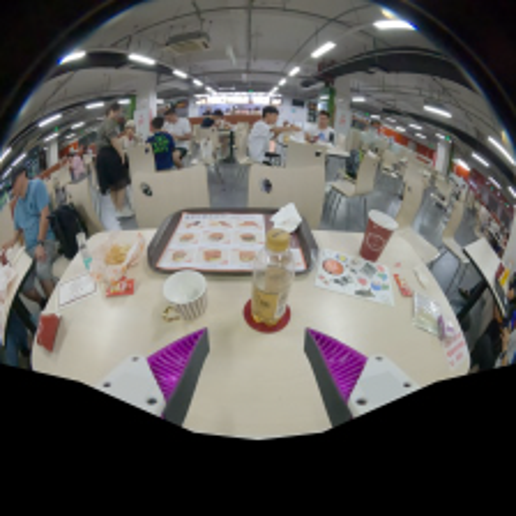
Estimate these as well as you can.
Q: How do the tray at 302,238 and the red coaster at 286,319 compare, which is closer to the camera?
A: Between the tray at 302,238 and the red coaster at 286,319, the lens is nearest to the red coaster.
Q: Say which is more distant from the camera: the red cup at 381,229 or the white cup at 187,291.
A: Measured from the camera, the farther of the red cup at 381,229 and the white cup at 187,291 is the red cup.
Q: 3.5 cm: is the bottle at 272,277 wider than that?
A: yes
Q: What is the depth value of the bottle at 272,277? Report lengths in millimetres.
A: The bottle at 272,277 appears at a camera distance of 260 mm.
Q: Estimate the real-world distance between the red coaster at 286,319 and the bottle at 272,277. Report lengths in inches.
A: The actual distance between the red coaster at 286,319 and the bottle at 272,277 is close to 5.5 in.
